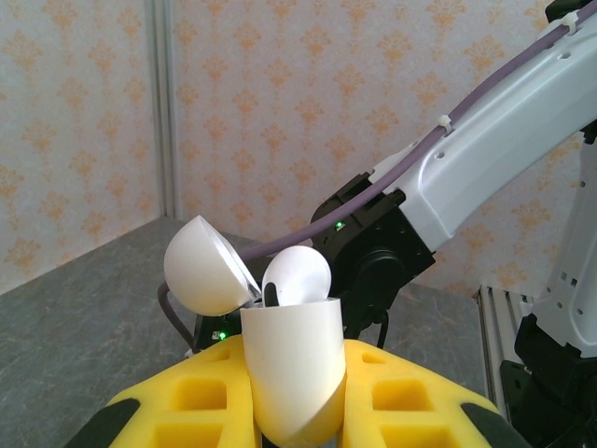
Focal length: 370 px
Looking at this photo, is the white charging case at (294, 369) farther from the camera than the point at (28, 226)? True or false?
false
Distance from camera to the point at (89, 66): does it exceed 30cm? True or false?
true
